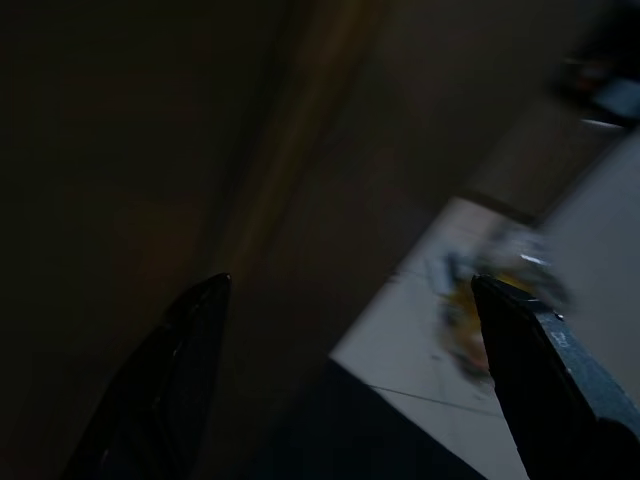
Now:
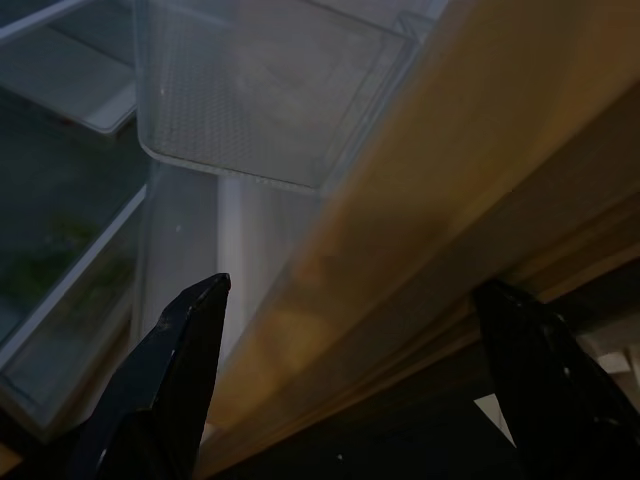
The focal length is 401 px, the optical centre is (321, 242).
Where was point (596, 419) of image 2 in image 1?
on the gripper
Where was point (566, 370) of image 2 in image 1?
on the gripper
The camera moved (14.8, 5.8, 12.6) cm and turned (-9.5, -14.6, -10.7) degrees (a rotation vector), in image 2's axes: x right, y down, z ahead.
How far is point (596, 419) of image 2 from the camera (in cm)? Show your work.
Same point in image 1: it moves with the camera, so can't triangulate
Estimated depth: about 6.4 cm
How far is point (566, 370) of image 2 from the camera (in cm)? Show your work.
Same point in image 1: it moves with the camera, so can't triangulate
Estimated depth: about 7.1 cm
